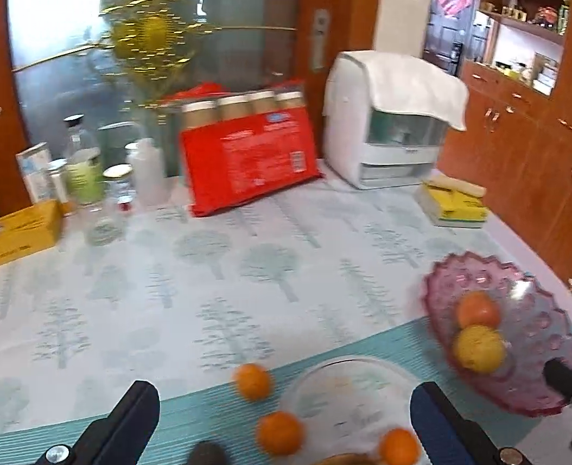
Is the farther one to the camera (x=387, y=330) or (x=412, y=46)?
(x=412, y=46)

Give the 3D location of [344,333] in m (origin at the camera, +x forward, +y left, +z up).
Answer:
(0.413, -0.076, -0.130)

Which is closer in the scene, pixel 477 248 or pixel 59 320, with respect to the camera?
pixel 59 320

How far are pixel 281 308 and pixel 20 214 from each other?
1.794ft

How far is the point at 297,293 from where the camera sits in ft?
1.525

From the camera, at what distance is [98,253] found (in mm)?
502

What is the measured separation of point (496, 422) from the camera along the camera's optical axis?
12.16 inches

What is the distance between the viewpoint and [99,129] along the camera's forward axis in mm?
541

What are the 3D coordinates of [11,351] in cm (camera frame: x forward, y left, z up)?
(32.9, 38.8, -14.5)

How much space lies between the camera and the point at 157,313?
41.4cm

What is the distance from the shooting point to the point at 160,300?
43.2cm

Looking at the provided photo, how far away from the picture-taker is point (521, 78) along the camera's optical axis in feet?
5.215

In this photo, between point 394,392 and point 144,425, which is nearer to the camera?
point 144,425

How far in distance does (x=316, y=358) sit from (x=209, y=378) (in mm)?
130

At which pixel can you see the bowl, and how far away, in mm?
[516, 318], 428 mm

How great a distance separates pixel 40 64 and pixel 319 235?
0.667 metres

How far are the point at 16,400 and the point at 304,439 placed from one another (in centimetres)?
36.3

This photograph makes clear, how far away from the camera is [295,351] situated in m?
0.386
